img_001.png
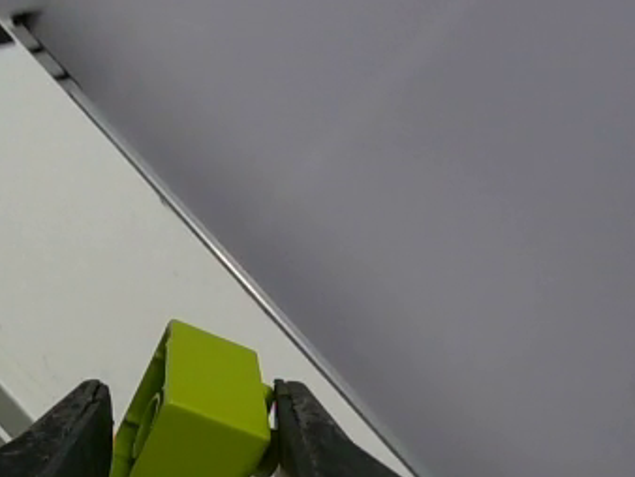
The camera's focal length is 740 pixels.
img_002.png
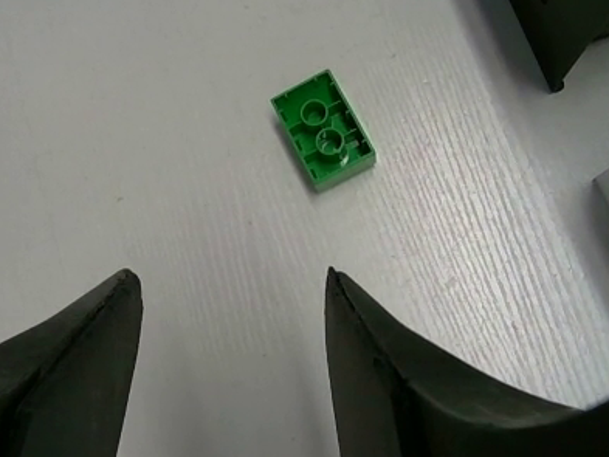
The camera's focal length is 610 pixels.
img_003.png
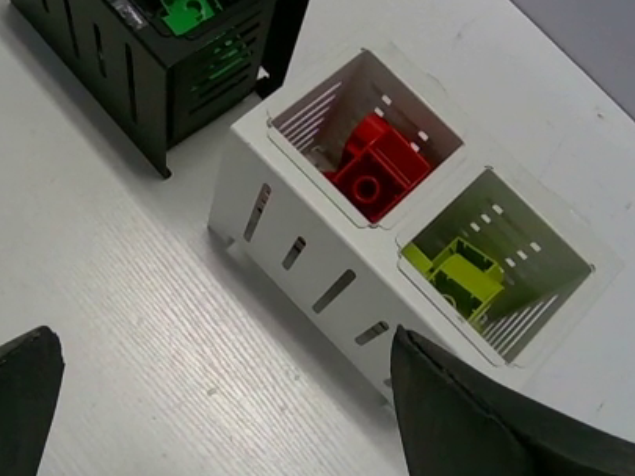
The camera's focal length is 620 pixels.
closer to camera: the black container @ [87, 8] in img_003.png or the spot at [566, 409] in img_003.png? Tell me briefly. The black container @ [87, 8] in img_003.png is closer to the camera.
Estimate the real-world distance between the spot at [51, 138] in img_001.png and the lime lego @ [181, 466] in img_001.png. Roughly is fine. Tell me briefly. 16 in
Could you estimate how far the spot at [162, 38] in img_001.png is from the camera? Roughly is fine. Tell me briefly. Roughly 22 in from the viewpoint.
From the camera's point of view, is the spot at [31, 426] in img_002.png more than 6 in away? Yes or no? no
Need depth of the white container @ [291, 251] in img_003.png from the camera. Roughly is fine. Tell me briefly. It's about 14 in away.
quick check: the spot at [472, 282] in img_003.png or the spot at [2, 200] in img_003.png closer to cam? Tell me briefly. The spot at [472, 282] in img_003.png is closest.
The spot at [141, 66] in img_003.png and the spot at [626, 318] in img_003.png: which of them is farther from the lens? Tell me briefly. The spot at [626, 318] in img_003.png is the more distant one.
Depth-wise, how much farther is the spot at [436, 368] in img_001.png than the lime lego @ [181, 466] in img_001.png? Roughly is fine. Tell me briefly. My estimate is 16 in.
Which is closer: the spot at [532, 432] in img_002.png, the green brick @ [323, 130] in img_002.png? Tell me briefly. Closer: the spot at [532, 432] in img_002.png
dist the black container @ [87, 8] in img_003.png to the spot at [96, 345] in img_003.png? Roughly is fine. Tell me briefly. Approximately 8 in.
